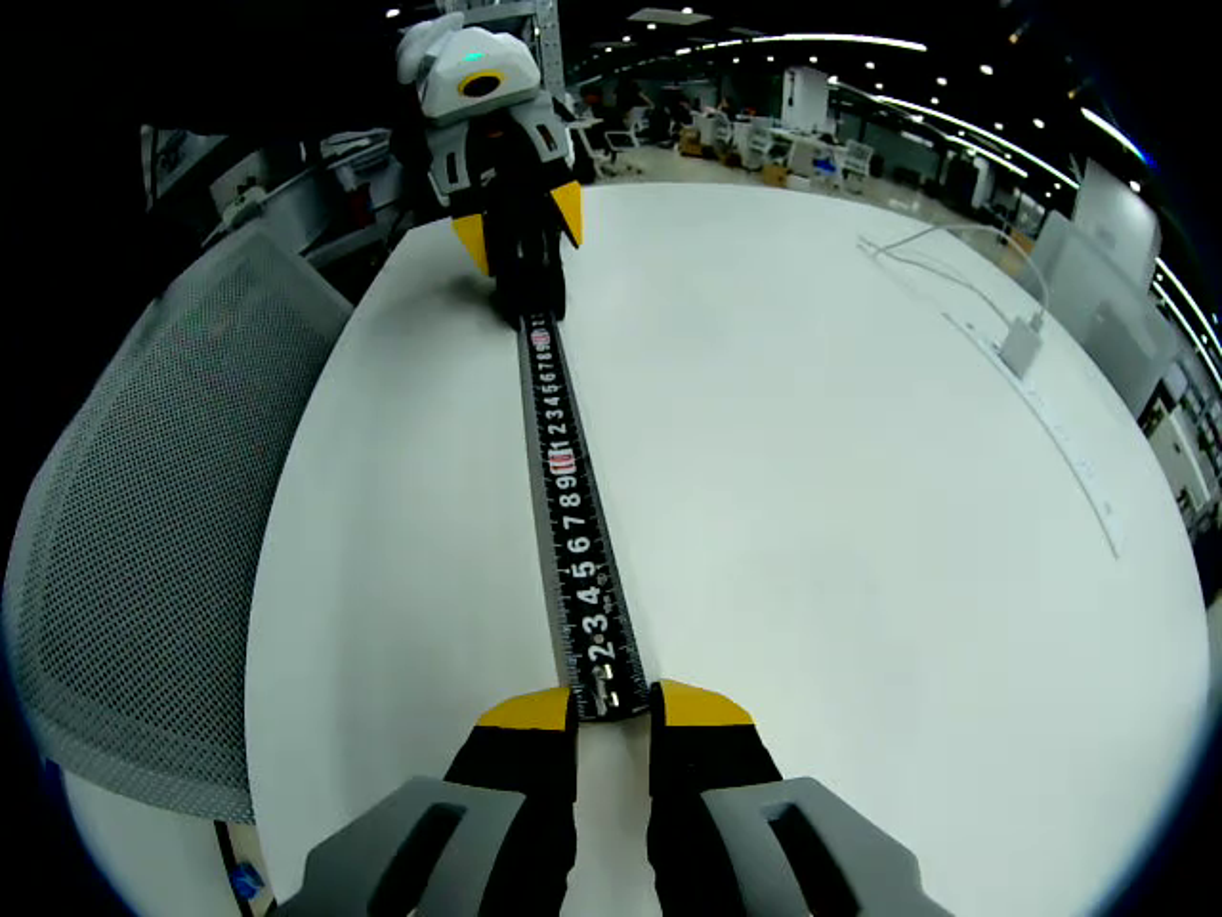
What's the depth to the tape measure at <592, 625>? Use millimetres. around 131 millimetres
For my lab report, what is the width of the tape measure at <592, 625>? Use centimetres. around 3 centimetres
